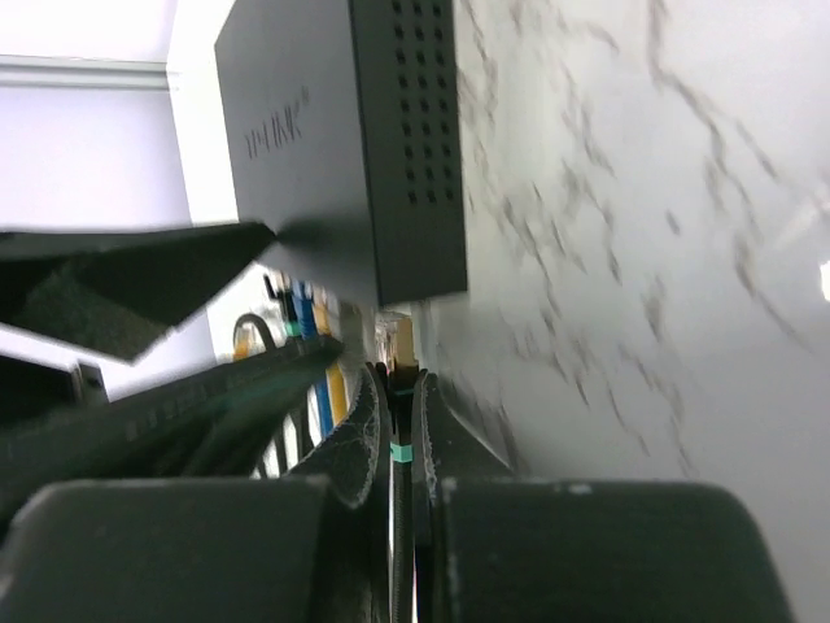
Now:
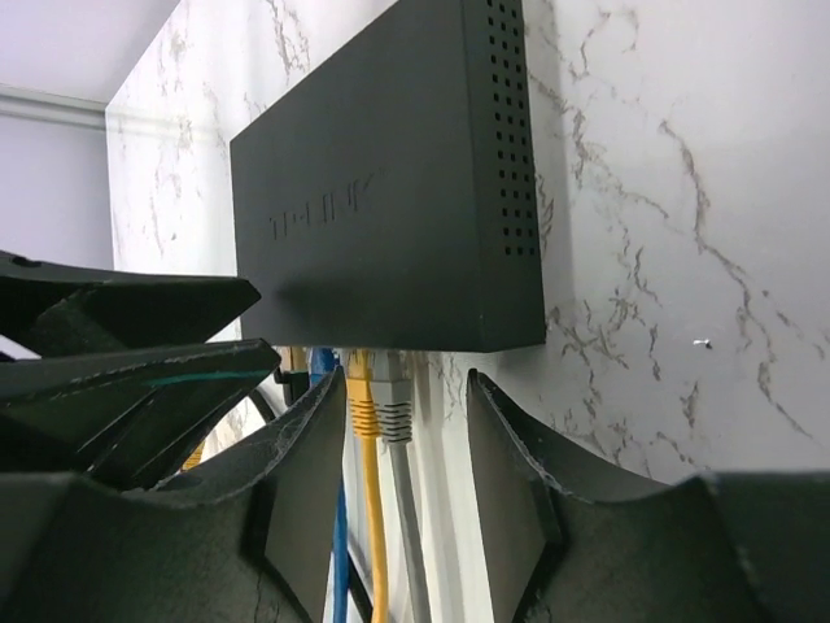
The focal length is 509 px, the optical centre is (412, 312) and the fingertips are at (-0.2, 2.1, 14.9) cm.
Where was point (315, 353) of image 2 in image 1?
[296, 284]
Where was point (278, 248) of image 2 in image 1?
[253, 168]
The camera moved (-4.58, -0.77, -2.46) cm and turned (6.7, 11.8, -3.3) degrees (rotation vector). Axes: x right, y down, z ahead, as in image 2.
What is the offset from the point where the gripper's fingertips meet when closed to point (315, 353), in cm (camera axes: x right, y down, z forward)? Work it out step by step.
Same point in image 1: (296, 284)
Lens distortion: small
Corrected for the turn = (296, 284) rotated by (-6.7, -11.8, 3.3) degrees = (179, 334)
Parallax in x = 179 - 315 = -136 px
Pixels from centre = 179 - 412 = -233 px
Depth = (focal length * move right - pixels from centre * move ahead) / parallax = (509 * (-4.58) - (-233) * (-2.46)) / (-136) = (-2331.22 - 573.18) / (-136) = -2904.4 / (-136) = 21.4 cm
Right of the camera = (x - centre x) * depth / focal length = (315 - 412) * 21.4 / 509 = -4.1 cm
Down from the camera = (y - centre y) * depth / focal length = (353 - 312) * 21.4 / 509 = 1.7 cm
Offset = (right, down, depth) - fingertips = (-4.1, 1.7, 21.4) - (-0.2, 2.1, 14.9) = (-3.9, -0.4, 6.5) cm
Between the fingers? no
